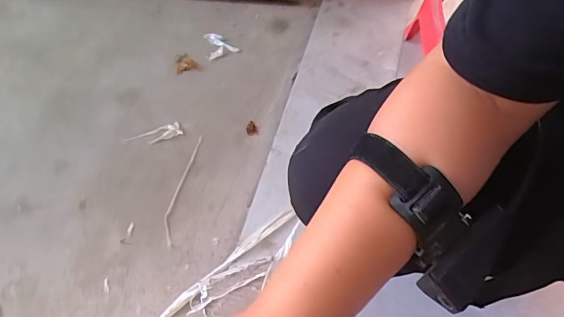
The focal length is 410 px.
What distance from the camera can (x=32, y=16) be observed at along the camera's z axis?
100.4 centimetres

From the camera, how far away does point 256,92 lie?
89.9 centimetres

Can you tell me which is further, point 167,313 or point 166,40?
point 166,40

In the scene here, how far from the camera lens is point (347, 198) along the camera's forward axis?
0.252m

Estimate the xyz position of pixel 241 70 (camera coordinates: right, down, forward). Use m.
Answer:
(-0.093, -0.200, 0.933)

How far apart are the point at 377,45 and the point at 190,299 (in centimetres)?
69.5

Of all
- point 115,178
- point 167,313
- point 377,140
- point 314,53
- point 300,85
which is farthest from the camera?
point 314,53

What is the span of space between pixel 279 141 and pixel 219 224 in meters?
0.196

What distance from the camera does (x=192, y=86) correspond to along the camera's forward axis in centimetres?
87.8

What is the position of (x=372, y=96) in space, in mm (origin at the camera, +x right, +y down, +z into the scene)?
(84, -58, 380)

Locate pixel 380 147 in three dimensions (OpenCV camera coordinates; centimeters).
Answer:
(6.2, -0.7, 25.9)

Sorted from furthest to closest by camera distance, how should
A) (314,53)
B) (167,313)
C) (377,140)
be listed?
(314,53) → (167,313) → (377,140)

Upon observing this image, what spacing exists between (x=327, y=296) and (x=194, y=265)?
20.15 inches

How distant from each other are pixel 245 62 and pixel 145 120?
0.875 ft

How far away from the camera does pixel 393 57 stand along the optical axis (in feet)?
3.053

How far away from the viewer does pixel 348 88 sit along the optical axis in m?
0.877

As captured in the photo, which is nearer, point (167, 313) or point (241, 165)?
point (167, 313)

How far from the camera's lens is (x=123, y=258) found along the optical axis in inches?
27.36

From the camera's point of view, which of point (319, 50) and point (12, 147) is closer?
point (12, 147)

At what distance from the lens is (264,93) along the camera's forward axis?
892 mm

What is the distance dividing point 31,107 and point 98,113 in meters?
0.150

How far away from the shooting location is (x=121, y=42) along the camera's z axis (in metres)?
1.047

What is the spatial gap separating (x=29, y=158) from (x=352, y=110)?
0.691m
